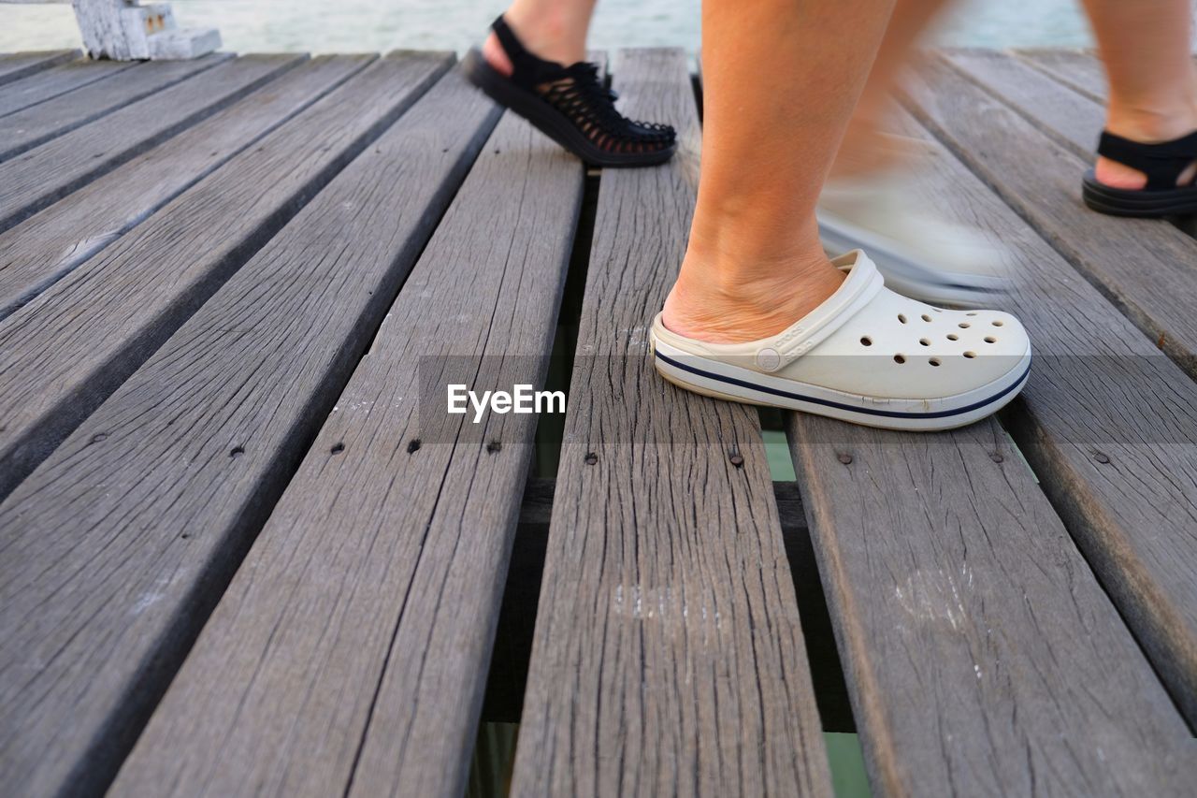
Query: How much more distant than the white clog shoe @ (863,361) is the black sandal @ (569,106)? Roughly is fine. Say it as you would aloud.
Result: four hundred sixty-five millimetres
Query: what depth is point (883,396) at
Roughly is fine. Say it as you would aloud.
Result: eight hundred ninety-four millimetres
Query: Depth of point (1038,634) from the viewer? Roughly is fine. Say it as you would aloud.
Result: seven hundred thirty-four millimetres
Query: What's the range from the camera to point (337,640)? Roughly is fine. Say it as you would aloud.
Result: seven hundred thirty millimetres
Query: distance the black sandal @ (569,106) and the white clog shoe @ (863,361)
Roughly is fine. Say it as you would aloud.
Result: five hundred eighty-three millimetres
Query: Is the camera more than 1700 millimetres away from point (983,629)? Return a boolean.
Result: false
